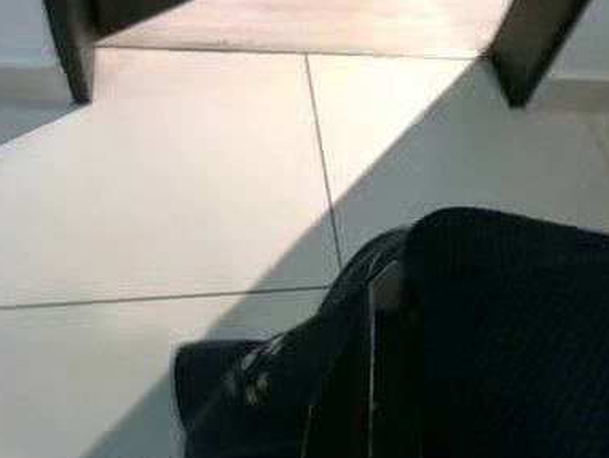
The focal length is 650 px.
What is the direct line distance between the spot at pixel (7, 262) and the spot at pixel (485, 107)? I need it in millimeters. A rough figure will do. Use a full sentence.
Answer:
The distance of the spot at pixel (7, 262) from the spot at pixel (485, 107) is about 850 millimetres.
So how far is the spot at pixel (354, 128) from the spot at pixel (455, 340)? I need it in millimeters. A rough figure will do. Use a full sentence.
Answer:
The 3D distance between the spot at pixel (354, 128) and the spot at pixel (455, 340) comes to 1087 millimetres.
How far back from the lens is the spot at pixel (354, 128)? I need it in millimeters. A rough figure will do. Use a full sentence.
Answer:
The range from the camera to the spot at pixel (354, 128) is 1146 millimetres.
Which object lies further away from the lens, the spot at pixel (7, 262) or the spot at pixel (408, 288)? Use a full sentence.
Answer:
Ranking the spot at pixel (7, 262) and the spot at pixel (408, 288) by depth, the farther comes out as the spot at pixel (7, 262).
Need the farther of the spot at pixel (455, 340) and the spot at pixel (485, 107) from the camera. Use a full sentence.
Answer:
Comparing the spot at pixel (455, 340) with the spot at pixel (485, 107), the object at greater depth is the spot at pixel (485, 107).
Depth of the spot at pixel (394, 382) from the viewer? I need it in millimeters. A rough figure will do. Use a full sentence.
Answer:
The estimated depth of the spot at pixel (394, 382) from the camera is 78 millimetres.
